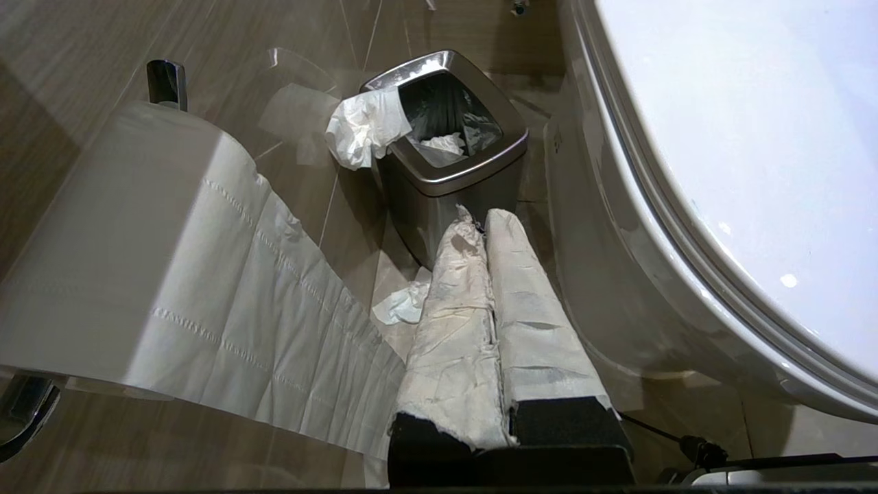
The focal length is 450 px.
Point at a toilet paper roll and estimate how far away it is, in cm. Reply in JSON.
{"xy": [175, 297], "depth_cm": 15.0}
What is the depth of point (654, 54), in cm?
40.4
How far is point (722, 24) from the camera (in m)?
0.416
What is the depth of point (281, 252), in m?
0.222
